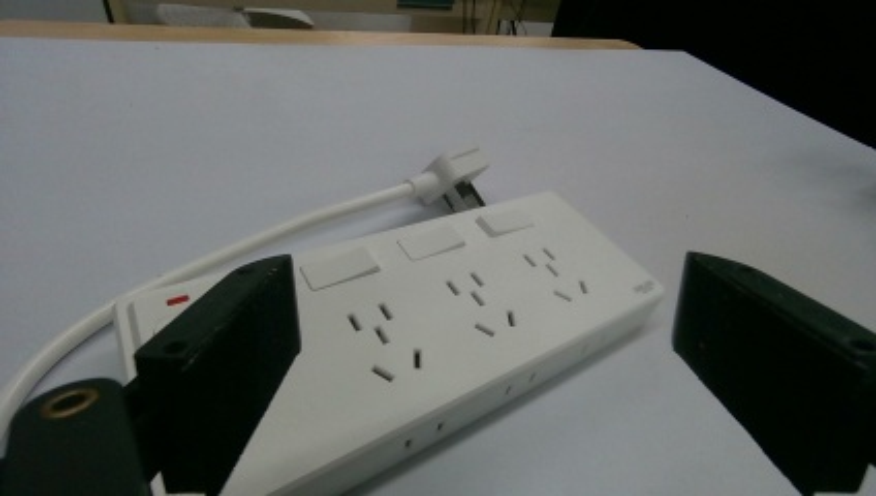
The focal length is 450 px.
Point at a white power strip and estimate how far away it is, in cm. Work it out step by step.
Position in the image: (461, 304)
Edges: (361, 237), (461, 425)
Size in the image = √((461 − 361)² + (425 − 237)²) = 213 px
True size ≈ 8.8 cm
Depth = focal length × true size ÷ size in the image = 450 × 8.8 ÷ 213 = 18.6 cm
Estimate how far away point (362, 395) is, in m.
0.15
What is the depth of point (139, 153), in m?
0.25
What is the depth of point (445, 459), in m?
0.16
